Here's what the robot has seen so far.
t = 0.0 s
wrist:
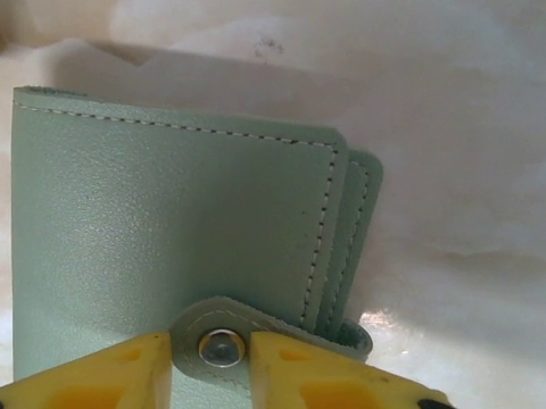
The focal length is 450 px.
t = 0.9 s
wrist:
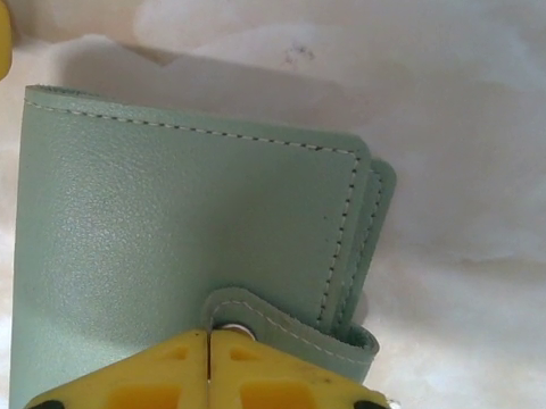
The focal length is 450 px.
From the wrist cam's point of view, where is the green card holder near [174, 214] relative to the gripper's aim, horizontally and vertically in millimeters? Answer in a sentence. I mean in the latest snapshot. To face the green card holder near [174, 214] head-on, the hand should translate 7 millimeters to the left and 28 millimeters up.
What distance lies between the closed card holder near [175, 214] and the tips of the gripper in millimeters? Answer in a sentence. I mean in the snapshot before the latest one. The distance from the fingertips to the closed card holder near [175, 214] is 31 millimeters.
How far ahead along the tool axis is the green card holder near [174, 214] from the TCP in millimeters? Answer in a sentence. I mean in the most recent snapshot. Moving straight along its axis, the tool tip reaches the level of the green card holder near [174, 214] after 9 millimeters.
